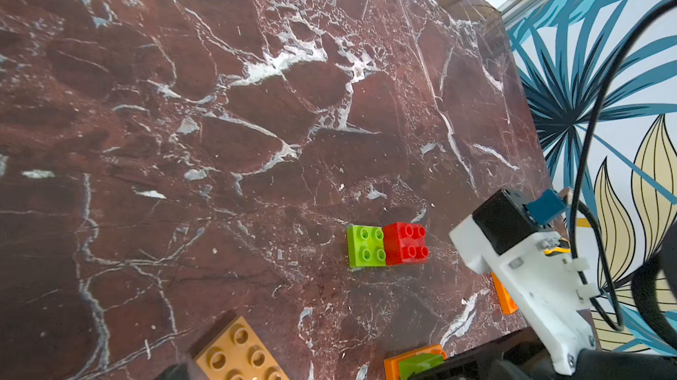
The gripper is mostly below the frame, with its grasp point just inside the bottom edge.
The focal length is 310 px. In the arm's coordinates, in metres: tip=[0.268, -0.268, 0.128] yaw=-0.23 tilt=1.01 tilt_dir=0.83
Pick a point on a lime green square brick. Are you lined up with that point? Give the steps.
Lime green square brick: at (365, 237)
Where the gripper would land if lowered vertically: (224, 355)
Offset right in the picture ≈ 0.105 m
Offset up in the picture ≈ 0.078 m
Picture right, in the arm's axes = (cos(yaw), sin(yaw)) = (cos(-0.23), sin(-0.23)) = (0.974, -0.228)
Picture up, in the arm's axes = (-sin(yaw), cos(yaw)) = (0.228, 0.974)
Move = offset right × picture right + offset up × picture up = 0.105 × (0.974, -0.228) + 0.078 × (0.228, 0.974) = (0.120, 0.052) m
Goal = tip + move = (0.268, -0.268) + (0.120, 0.052) = (0.388, -0.216) m
Distance to move = √(0.120² + 0.052²) = 0.131 m
Lined up (within 0.02 m)? 0.131 ≥ 0.02, so no
